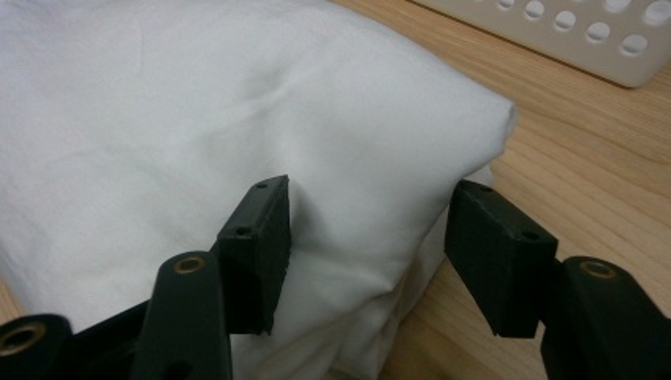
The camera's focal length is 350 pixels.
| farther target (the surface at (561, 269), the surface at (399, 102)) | The surface at (399, 102) |
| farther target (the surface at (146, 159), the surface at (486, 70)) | The surface at (486, 70) |
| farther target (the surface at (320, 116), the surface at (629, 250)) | The surface at (629, 250) |
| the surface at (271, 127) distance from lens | 11.2 cm |
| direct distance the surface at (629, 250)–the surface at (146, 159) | 17.8 cm |
